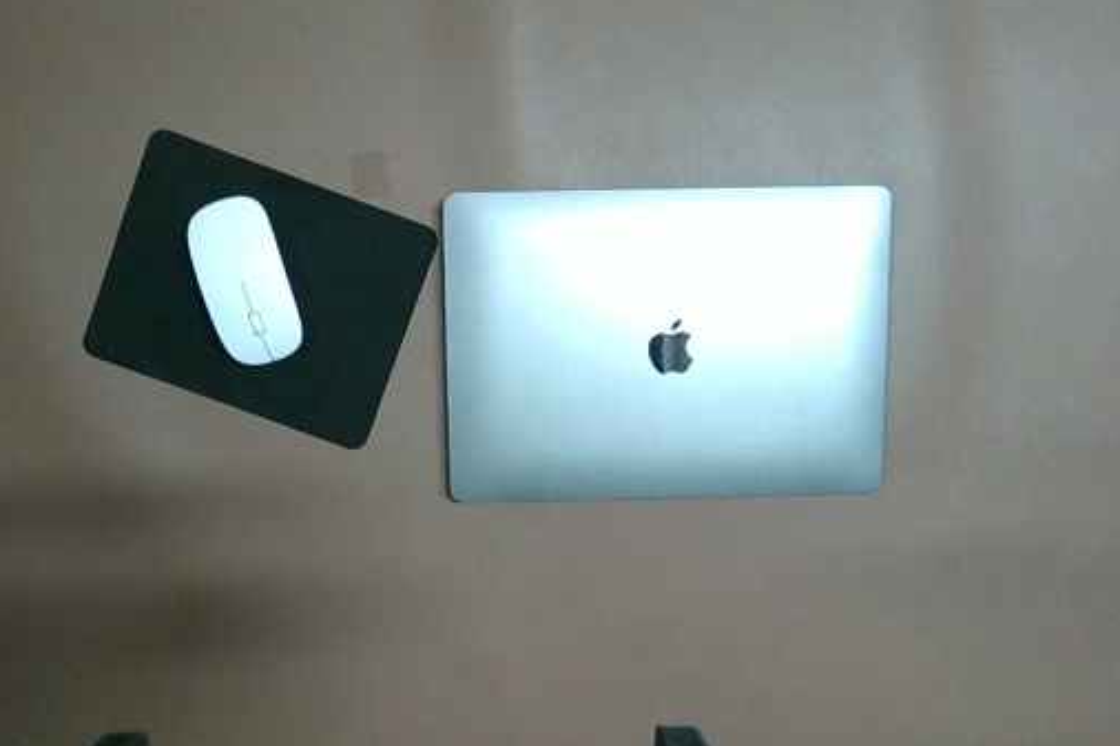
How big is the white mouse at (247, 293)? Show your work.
Actual span ~ 11.2 cm
Endpoints: (217, 200), (269, 362)
Span in pixels = sqrt((269 - 217)**2 + (362 - 200)**2) = 170 px
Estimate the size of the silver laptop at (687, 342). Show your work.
Actual span ~ 30.1 cm
Endpoints: (447, 348), (886, 338)
Span in pixels = sqrt((886 - 447)**2 + (348 - 338)**2) = 439 px
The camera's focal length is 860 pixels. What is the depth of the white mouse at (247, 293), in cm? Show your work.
Distance = focal length * actual span / span in pixels = 860 * 11.2 / 170 = 56.7 cm
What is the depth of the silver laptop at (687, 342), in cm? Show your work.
Distance = focal length * actual span / span in pixels = 860 * 30.1 / 439 = 59.0 cm
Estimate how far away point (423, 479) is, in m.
0.604
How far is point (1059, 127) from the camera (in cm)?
57.6
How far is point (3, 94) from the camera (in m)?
0.573
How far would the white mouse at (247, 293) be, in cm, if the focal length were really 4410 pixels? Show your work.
Distance = focal length * actual span / span in pixels = 4410 * 11.2 / 170 = 290.5 cm
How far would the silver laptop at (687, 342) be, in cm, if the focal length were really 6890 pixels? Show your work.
Distance = focal length * actual span / span in pixels = 6890 * 30.1 / 439 = 472.4 cm
